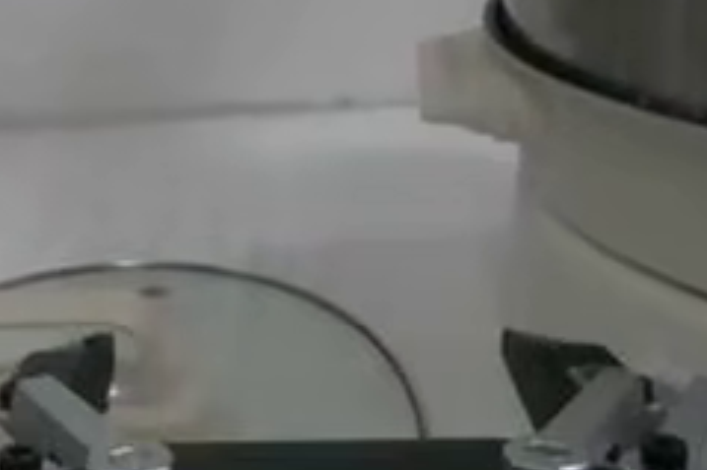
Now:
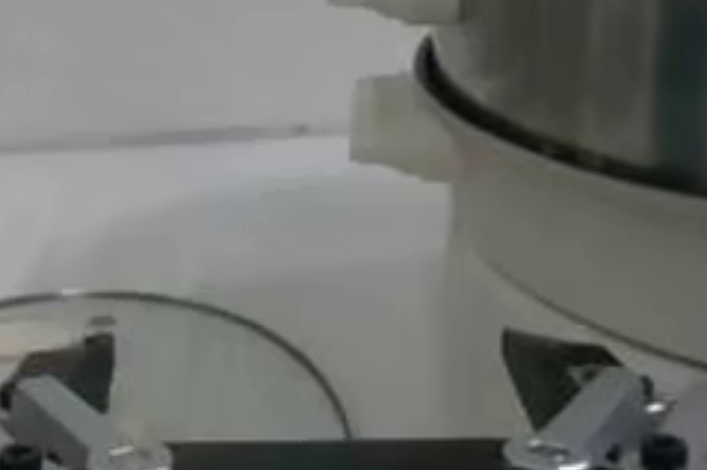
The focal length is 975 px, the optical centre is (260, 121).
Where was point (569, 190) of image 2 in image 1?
[664, 144]
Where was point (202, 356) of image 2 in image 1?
[258, 326]
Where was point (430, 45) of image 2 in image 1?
out of view
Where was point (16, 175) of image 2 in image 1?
[57, 149]
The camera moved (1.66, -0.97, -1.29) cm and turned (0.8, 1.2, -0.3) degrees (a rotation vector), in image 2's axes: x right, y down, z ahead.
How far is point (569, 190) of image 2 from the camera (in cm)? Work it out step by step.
In image 1: (664, 144)
Lens distortion: small
Without the rotation = (664, 144) rotated by (-0.8, -1.2, 0.3) degrees = (640, 159)
Parallax in x = 640 - 569 = 71 px
Pixels from centre = 640 - 260 = 380 px
Depth = (focal length × move right - pixels from centre × move ahead) / parallax = (975 × 1.66 - 380 × (-1.29)) / 71 = (1618.5 - (-490.2)) / 71 = 2108.7 / 71 = 29.7 cm
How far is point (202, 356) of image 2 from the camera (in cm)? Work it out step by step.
In image 1: (258, 326)
Lens distortion: small
Without the rotation = (258, 326) rotated by (-0.8, -1.2, 0.3) degrees = (236, 340)
Parallax in x = 236 - 202 = 34 px
Pixels from centre = 236 - 260 = -24 px
Depth = (focal length × move right - pixels from centre × move ahead) / parallax = (975 × 1.66 - (-24) × (-1.29)) / 34 = (1618.5 - 30.96) / 34 = 1587.54 / 34 = 46.7 cm
